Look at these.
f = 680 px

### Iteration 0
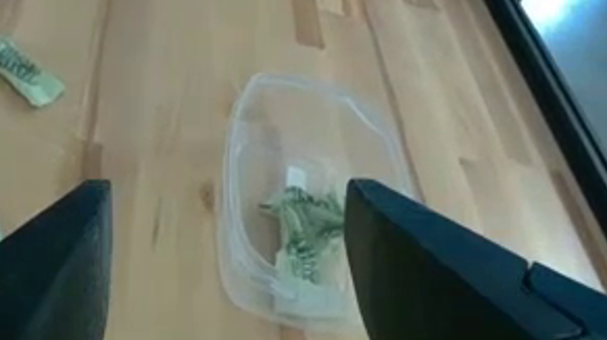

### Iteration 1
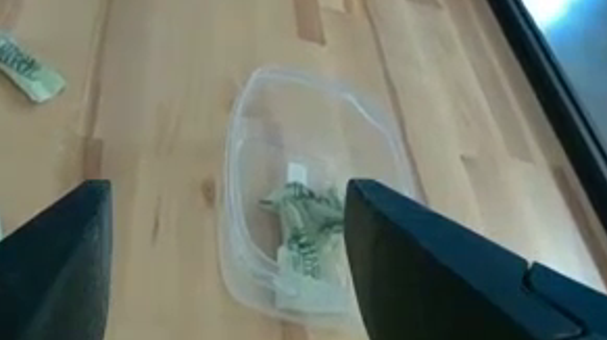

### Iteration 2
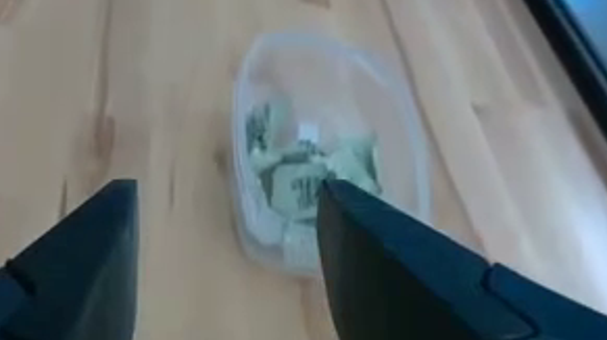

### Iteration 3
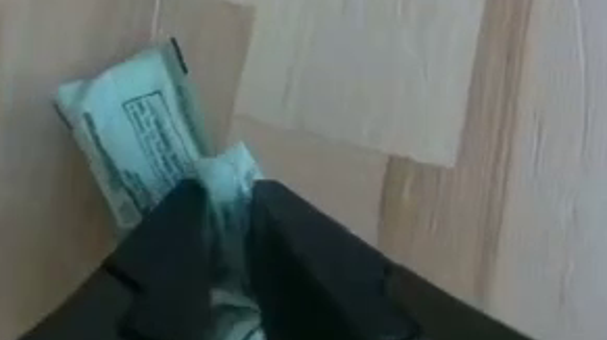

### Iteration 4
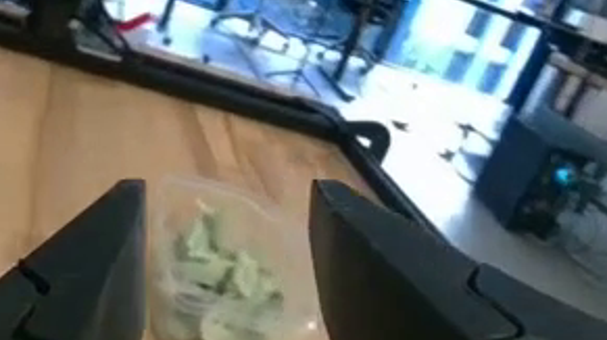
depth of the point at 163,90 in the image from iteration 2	16 inches.
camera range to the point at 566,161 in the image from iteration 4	144 inches.
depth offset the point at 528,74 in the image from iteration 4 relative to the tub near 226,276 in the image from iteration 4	169 inches.
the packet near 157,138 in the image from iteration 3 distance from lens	4 inches.
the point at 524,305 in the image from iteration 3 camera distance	5 inches.
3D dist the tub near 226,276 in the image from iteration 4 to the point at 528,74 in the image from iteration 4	181 inches.
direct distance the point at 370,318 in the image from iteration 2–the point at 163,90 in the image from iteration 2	13 inches.
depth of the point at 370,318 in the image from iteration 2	4 inches.
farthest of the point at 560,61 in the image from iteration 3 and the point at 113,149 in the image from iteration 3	The point at 560,61 in the image from iteration 3.
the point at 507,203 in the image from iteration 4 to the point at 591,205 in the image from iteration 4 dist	21 inches.
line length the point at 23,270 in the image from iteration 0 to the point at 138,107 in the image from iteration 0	13 inches.
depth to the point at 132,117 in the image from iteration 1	15 inches.
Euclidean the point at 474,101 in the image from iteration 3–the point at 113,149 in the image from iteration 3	3 inches.
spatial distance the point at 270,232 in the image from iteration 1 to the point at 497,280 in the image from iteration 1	12 inches.
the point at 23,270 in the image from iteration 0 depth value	3 inches.
